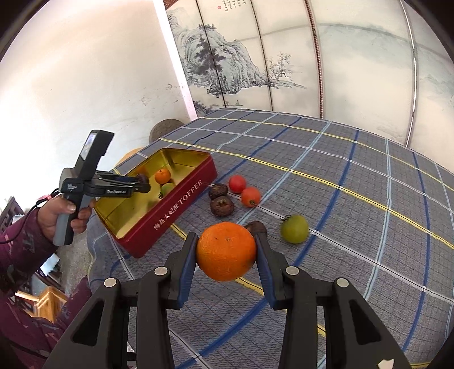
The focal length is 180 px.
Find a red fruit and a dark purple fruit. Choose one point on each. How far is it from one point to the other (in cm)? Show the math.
Red fruit: at (237, 182), depth ~ 29.5 cm
Dark purple fruit: at (221, 206), depth ~ 26.7 cm
Gap across the image ~ 4.7 cm
Depth gap = 29.5 - 26.7 = 2.8 cm
Total distance = sqrt(gap across the image**2 + depth gap**2) = sqrt(4.7**2 + 2.8**2) = 5.5 cm
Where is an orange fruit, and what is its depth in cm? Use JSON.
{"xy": [226, 251], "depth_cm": 9.4}
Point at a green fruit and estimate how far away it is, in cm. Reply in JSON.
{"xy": [294, 227], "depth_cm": 19.8}
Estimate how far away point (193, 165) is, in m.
0.402
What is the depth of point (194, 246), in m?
0.100
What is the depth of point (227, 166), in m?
0.382
